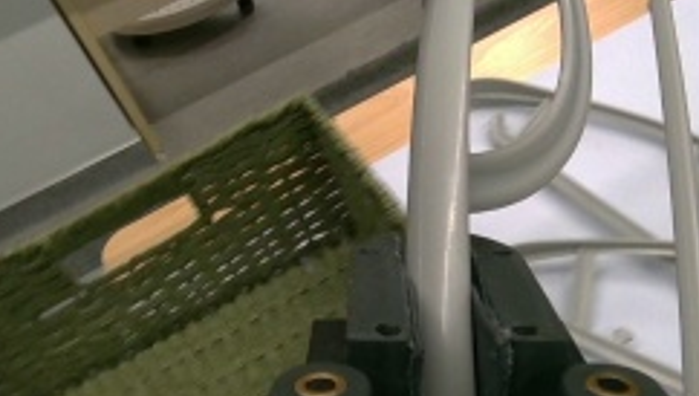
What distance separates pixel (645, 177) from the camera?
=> About 41.6 centimeters
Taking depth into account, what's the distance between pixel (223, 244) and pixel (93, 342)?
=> About 10.0 centimeters
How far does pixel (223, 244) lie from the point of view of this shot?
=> About 39.4 centimeters
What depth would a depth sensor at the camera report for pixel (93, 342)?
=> About 38.5 centimeters
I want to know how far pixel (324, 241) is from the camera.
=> About 42.8 centimeters
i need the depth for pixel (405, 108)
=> About 54.1 centimeters
